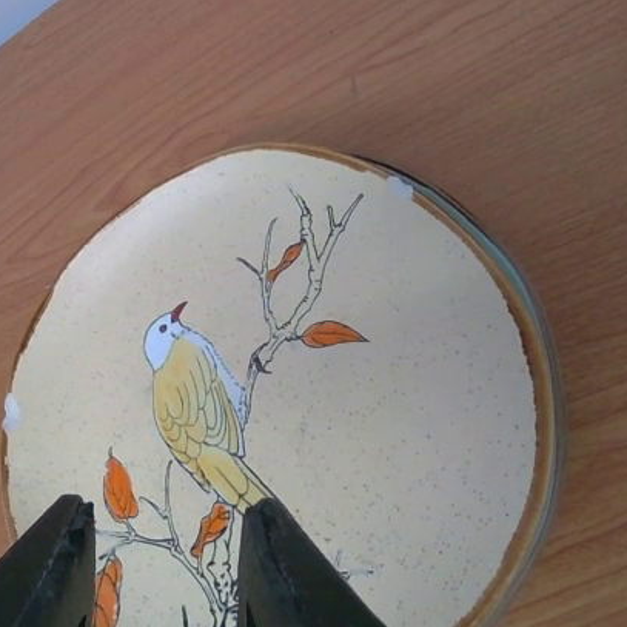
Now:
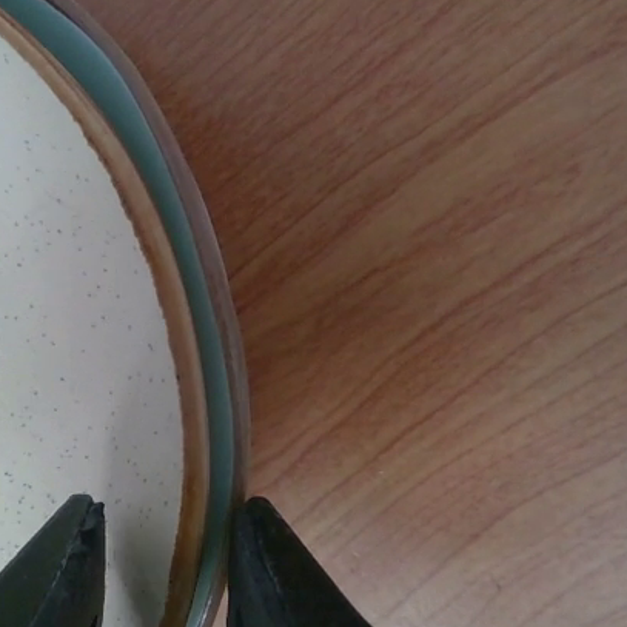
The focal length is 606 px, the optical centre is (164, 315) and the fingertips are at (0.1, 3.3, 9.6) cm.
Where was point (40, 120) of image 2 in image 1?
[471, 291]
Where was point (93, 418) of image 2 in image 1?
[448, 463]
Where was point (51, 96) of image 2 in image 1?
[490, 282]
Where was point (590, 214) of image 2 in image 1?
out of view
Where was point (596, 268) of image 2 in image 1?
out of view
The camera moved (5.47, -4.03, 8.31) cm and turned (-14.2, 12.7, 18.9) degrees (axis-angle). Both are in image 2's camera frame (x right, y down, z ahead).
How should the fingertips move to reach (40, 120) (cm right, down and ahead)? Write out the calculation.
Match in image 1: (471, 291)
Lens distortion: small
Corrected for the turn = (471, 291) rotated by (14.2, -12.7, -18.9) degrees = (284, 70)
Shift in x = 284 - 40 = 244 px
Pixels from centre = 284 - 164 = 120 px
Depth = (focal length * move right - pixels from centre * move ahead) / shift = (606 * 5.47 - 120 * 8.31) / 244 = (3314.82 - 997.2) / 244 = 2317.62 / 244 = 9.5 cm
Right of the camera = (x - centre x) * depth / focal length = (40 - 164) * 9.5 / 606 = -1.9 cm
Down from the camera = (y - centre y) * depth / focal length = (120 - 315) * 9.5 / 606 = -3.1 cm
From the fingertips = (right, down, depth) - fingertips = (-1.9, -3.1, 9.5) - (0.1, 3.3, 9.6) = (-2.0, -6.4, -0.1) cm
Between the fingers? no
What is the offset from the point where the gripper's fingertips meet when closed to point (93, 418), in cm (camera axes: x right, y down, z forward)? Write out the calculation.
Match in image 1: (448, 463)
Lens distortion: small
Corrected for the turn = (448, 463) rotated by (14.2, -12.7, -18.9) degrees = (302, 237)
Shift in x = 302 - 93 = 209 px
Pixels from centre = 302 - 164 = 138 px
Depth = (focal length * move right - pixels from centre * move ahead) / shift = (606 * 5.47 - 138 * 8.31) / 209 = (3314.82 - 1146.78) / 209 = 2168.04 / 209 = 10.4 cm
Right of the camera = (x - centre x) * depth / focal length = (93 - 164) * 10.4 / 606 = -1.2 cm
Down from the camera = (y - centre y) * depth / focal length = (418 - 315) * 10.4 / 606 = 1.8 cm
From the fingertips = (right, down, depth) - fingertips = (-1.2, 1.8, 10.4) - (0.1, 3.3, 9.6) = (-1.3, -1.5, 0.8) cm
Between the fingers? maybe
